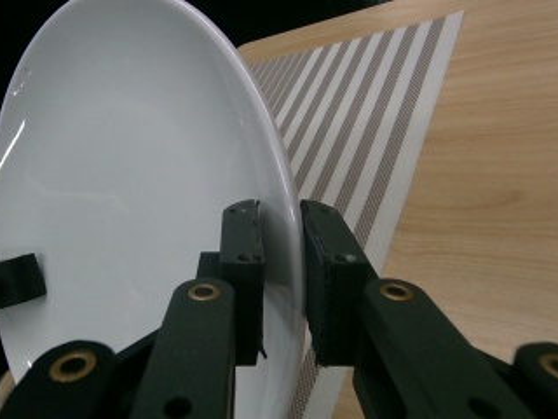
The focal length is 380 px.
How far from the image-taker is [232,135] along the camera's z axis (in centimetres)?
11.4

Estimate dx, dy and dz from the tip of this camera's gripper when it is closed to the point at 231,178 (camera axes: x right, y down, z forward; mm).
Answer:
(-14, -16, 7)

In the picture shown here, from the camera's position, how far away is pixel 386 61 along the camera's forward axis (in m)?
0.347

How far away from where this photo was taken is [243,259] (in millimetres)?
72

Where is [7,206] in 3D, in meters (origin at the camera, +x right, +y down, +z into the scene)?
(-0.148, -0.001, 0.194)

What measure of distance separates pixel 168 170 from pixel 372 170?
169mm

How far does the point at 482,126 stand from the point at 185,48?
0.211m

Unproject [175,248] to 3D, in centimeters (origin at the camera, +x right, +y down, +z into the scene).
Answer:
(-4.1, 1.6, 14.7)

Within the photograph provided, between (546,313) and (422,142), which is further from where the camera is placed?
(422,142)

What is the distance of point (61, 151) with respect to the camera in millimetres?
182

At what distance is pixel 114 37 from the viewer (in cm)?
14.5

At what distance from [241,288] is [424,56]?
1.045 ft

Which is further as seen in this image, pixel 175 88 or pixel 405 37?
pixel 405 37

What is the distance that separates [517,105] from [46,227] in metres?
0.291

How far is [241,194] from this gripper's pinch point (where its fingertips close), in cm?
1.5

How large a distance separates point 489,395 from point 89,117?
0.181 metres

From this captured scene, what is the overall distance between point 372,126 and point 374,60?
0.301ft

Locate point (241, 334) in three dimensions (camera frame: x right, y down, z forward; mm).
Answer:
(-7, 23, 71)

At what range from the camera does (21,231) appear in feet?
0.639

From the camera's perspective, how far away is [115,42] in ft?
0.481

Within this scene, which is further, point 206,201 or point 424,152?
point 424,152

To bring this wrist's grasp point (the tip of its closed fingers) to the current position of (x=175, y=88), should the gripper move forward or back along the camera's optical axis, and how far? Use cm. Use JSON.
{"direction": "forward", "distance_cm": 2.1}

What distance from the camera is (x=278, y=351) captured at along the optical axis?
0.087 metres

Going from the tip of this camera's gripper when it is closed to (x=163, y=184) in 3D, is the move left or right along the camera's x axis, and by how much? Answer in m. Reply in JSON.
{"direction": "left", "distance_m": 0.047}

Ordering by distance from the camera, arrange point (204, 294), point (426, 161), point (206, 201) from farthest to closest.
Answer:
point (426, 161) → point (206, 201) → point (204, 294)

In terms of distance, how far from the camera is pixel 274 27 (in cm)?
138.2

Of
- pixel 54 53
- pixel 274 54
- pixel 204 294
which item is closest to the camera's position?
pixel 204 294
